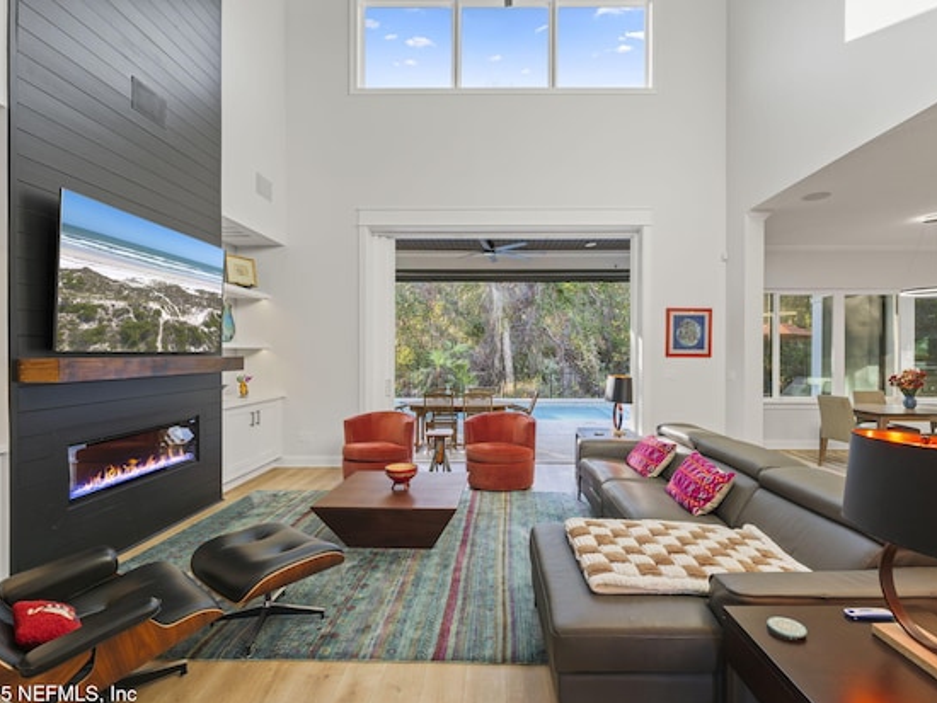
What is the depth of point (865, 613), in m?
1.59
